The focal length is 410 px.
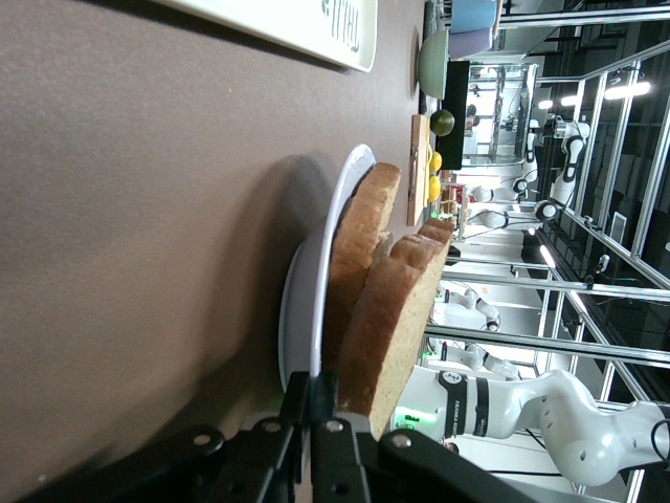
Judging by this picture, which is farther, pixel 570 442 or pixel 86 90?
pixel 570 442

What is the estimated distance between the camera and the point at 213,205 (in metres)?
0.148

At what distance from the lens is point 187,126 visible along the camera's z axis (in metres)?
0.130

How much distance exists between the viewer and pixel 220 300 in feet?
0.518

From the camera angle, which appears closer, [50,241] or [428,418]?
[50,241]

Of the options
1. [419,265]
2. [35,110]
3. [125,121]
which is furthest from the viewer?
[419,265]

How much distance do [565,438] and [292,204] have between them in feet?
2.282

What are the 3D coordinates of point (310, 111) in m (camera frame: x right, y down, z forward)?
(-0.017, -0.085, 0.239)

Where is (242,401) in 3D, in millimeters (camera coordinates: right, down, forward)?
(-43, 66, 182)

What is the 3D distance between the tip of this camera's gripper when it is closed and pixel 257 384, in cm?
4.4

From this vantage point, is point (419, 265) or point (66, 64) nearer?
point (66, 64)

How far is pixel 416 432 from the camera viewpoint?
0.114 m

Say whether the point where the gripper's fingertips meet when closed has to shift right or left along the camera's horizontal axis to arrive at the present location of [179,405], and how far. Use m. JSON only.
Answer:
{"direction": "left", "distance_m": 0.044}

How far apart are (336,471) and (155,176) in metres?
0.093

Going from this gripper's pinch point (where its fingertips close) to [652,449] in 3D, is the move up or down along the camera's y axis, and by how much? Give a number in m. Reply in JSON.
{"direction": "down", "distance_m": 0.250}

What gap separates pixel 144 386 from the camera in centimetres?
12.1

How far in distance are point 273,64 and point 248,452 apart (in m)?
0.163

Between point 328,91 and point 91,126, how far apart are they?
0.652 ft

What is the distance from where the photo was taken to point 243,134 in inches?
6.52

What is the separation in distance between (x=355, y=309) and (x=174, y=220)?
84mm

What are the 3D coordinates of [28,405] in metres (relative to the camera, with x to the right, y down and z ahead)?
(-0.066, 0.032, 0.086)

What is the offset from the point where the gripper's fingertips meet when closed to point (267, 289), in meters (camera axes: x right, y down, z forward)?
(-0.024, -0.046, 0.035)

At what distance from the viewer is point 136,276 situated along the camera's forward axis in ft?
0.374

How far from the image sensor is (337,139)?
0.991 ft

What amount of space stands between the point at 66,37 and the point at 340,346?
0.465 feet

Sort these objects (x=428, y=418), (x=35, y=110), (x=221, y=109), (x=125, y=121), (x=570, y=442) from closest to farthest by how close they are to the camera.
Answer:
(x=35, y=110) < (x=125, y=121) < (x=221, y=109) < (x=570, y=442) < (x=428, y=418)

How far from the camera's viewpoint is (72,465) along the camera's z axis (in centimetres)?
9.8
